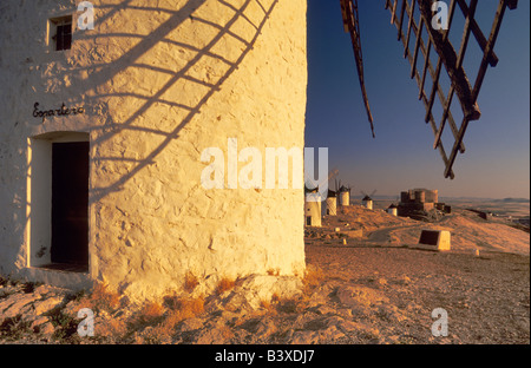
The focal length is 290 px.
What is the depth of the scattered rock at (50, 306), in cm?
364.6
